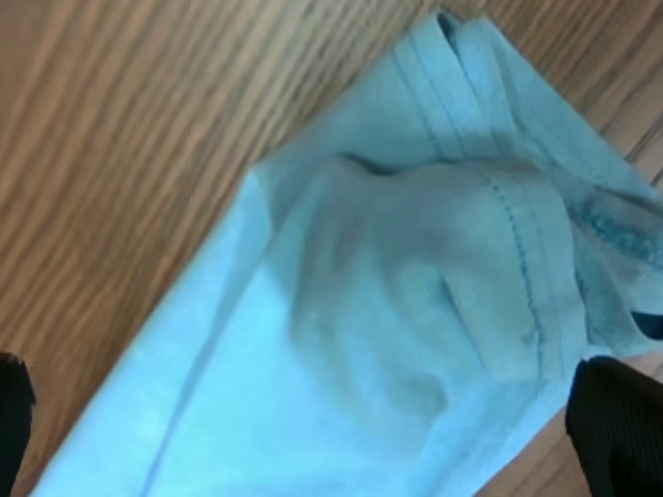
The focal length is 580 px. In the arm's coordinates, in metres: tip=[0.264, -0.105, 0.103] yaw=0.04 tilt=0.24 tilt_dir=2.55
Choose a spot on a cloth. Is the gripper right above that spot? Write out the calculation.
Cloth: pixel (444, 253)
Where the gripper would land: (351, 224)
Error right in the picture ~ 0.025 m
Error up in the picture ~ -0.003 m
Picture right, in the arm's axes = (cos(yaw), sin(yaw)) = (cos(0.04), sin(0.04)) = (0.999, 0.040)
Picture up, in the arm's axes = (-sin(yaw), cos(yaw)) = (-0.040, 0.999)
Move = error right * picture right + error up * picture up = 0.025 * (0.999, 0.040) + (-0.003) * (-0.040, 0.999) = (0.025, -0.002) m
New position = tip + move = (0.264, -0.105) + (0.025, -0.002) = (0.289, -0.107) m
Length of the move = sqrt(0.025**2 + (-0.002)**2) = 0.025 m
Lined up (within 0.02 m)? 0.025 >= 0.02, so no
